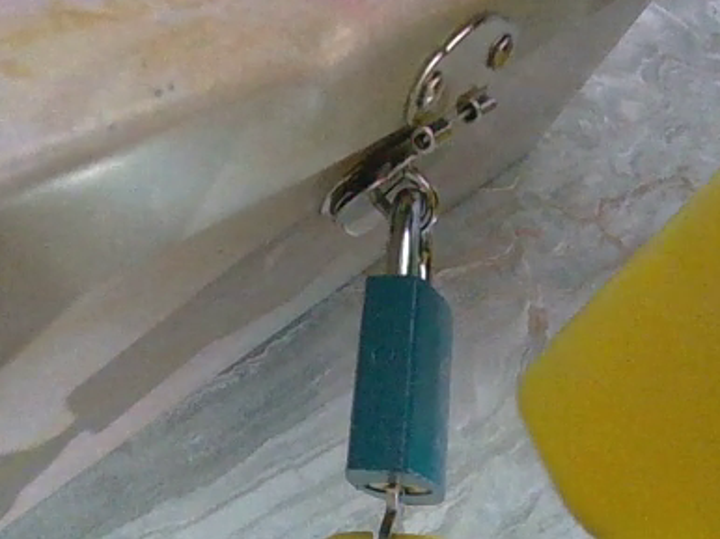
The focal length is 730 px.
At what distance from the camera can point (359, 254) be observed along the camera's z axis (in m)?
0.142

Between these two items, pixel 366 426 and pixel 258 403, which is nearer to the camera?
pixel 366 426

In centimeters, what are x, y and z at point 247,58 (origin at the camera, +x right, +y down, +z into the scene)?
(-0.9, -1.8, 6.3)

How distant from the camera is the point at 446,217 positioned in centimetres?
18.7

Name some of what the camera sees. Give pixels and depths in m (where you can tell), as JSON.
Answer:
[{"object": "thin metal key", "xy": [383, 528]}, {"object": "small blue padlock", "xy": [400, 388], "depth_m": 0.083}, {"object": "hasp", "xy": [422, 140], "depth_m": 0.092}]

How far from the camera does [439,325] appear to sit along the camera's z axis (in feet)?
0.298

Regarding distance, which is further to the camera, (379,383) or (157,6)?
(379,383)

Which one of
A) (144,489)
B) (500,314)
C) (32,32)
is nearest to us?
(32,32)

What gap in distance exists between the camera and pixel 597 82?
0.252 m

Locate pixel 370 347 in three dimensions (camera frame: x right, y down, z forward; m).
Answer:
(0.001, 0.009, 0.087)

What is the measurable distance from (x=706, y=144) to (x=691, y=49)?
59 mm

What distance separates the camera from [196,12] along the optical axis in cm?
6.3

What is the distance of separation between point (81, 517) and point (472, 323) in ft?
0.306

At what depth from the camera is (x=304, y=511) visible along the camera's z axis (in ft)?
0.427

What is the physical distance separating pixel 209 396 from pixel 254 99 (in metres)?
0.084

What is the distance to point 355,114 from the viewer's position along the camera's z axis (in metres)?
0.077

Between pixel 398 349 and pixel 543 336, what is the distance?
0.327 ft

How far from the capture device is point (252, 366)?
0.143 m
